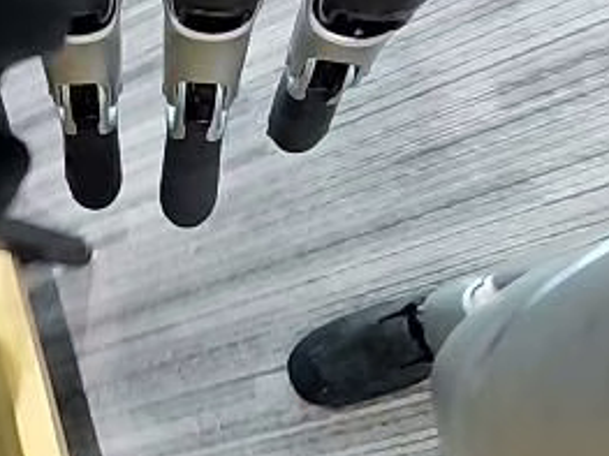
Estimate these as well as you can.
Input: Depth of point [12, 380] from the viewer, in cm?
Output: 48.3 centimeters.
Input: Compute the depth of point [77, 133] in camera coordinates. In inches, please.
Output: 5.7 inches.
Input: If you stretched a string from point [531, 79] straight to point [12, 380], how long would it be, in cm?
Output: 43.6 centimeters.
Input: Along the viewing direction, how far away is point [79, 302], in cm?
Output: 58.8 centimeters.
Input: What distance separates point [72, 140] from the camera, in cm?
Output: 14.8 centimeters.
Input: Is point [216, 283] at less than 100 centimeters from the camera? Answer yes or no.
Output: Yes.
